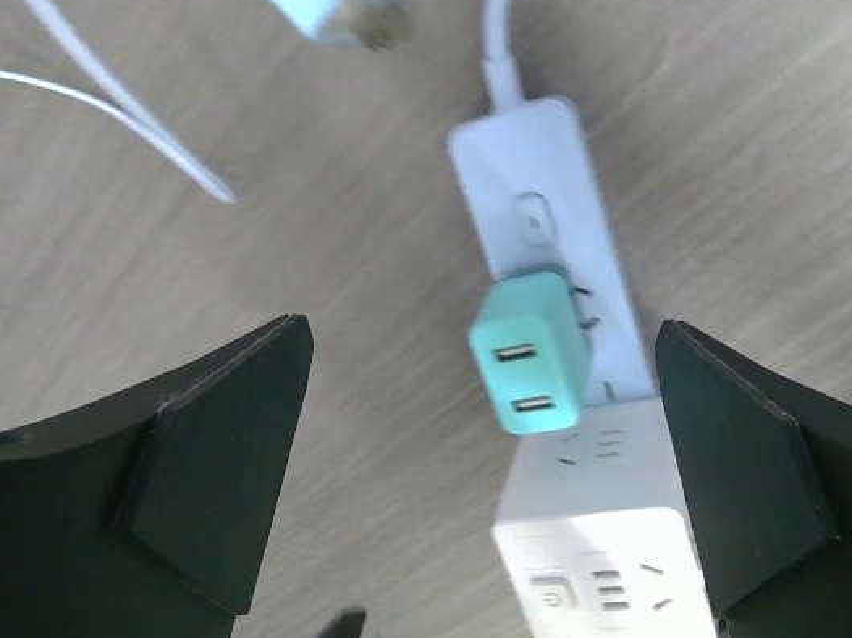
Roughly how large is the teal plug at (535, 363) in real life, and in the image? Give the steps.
Real span ≈ 4.9 cm
Opposite edges: (508, 280), (556, 428)
Apparent span = √((556 - 508)² + (428 - 280)²) = 156 px
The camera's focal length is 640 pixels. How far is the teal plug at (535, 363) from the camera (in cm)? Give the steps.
Distance from the camera = focal length · real span / apparent span = 640 · 4.9 / 156 = 20.1 cm
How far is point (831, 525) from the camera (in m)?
0.07
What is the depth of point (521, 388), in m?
0.19
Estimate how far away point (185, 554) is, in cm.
9.1
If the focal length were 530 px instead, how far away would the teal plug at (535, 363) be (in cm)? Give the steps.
Distance from the camera = focal length · real span / apparent span = 530 · 4.9 / 156 = 16.6 cm
